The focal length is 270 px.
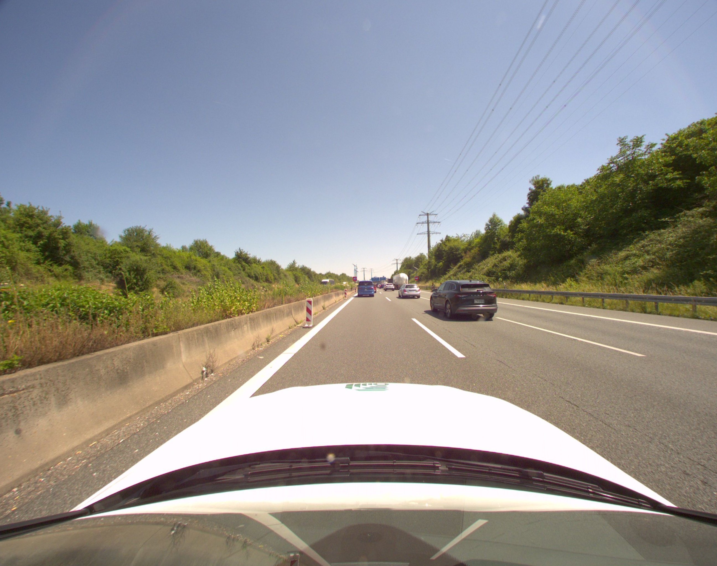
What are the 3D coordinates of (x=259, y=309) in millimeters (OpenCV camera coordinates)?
(-2963, 792, 7644)

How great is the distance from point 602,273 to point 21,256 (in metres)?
43.9

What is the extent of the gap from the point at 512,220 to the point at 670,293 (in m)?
30.7

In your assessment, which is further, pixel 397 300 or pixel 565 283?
pixel 397 300

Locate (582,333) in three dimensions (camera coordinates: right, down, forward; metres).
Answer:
(6.16, 1.44, 7.55)

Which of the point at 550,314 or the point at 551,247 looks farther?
the point at 551,247

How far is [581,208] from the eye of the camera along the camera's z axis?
873 inches

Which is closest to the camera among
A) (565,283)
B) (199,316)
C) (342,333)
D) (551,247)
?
(199,316)

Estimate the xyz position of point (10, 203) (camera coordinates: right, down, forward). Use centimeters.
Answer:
(-3698, -809, 2812)

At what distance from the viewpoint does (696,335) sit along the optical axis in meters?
6.87

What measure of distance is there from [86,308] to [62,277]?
30.5 metres

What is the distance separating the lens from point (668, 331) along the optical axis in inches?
301

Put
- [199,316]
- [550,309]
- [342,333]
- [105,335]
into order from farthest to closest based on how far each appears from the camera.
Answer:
[550,309], [342,333], [199,316], [105,335]

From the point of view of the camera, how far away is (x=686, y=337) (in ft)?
22.2

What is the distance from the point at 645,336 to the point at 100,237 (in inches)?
2030

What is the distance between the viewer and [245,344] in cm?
603

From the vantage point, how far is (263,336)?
23.1ft

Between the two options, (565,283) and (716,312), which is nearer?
(716,312)

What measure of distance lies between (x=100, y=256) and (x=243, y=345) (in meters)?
34.6

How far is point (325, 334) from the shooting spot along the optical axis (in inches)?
318

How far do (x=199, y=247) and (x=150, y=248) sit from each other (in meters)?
16.8

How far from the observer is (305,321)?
974 centimetres

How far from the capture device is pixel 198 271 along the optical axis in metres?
43.2
